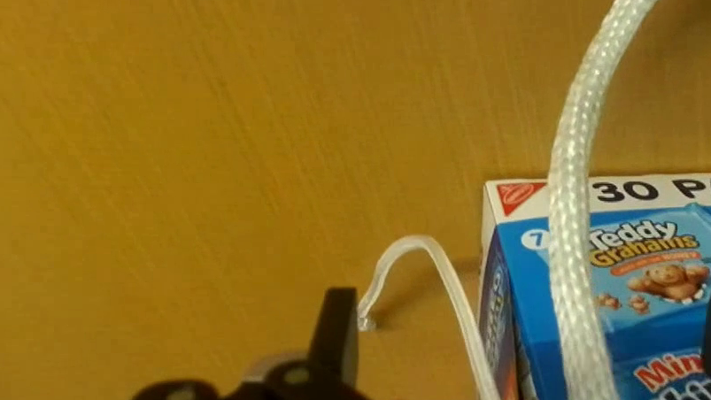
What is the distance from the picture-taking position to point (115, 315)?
0.427 metres

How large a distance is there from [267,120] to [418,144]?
0.080 meters

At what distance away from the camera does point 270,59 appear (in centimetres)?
32.7

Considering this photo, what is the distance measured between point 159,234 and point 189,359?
10.4cm

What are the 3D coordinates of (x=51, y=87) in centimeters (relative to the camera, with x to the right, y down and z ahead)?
(-15.1, -5.6, 34.2)

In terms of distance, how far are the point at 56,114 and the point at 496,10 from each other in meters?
0.229

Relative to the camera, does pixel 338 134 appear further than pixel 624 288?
Yes

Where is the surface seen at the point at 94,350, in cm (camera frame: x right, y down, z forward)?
(-17.3, 10.1, 44.6)

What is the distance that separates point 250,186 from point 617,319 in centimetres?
20.6

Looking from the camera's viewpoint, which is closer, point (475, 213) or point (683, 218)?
point (683, 218)

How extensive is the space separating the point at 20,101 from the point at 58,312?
14.7 cm

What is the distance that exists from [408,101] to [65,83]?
6.74 inches

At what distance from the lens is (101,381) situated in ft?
1.519

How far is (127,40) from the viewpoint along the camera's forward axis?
1.069ft

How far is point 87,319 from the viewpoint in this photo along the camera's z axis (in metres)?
0.430

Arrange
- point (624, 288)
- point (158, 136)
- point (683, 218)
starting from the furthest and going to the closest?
point (158, 136) → point (683, 218) → point (624, 288)

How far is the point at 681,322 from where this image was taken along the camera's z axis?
0.260 metres

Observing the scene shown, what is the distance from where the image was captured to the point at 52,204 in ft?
1.253

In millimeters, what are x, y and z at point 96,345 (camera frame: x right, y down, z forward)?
(-170, 97, 443)

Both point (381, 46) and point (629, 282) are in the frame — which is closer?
point (629, 282)

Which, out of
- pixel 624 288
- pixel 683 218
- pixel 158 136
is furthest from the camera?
pixel 158 136

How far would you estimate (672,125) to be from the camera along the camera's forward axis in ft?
1.096

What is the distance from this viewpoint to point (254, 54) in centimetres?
32.6
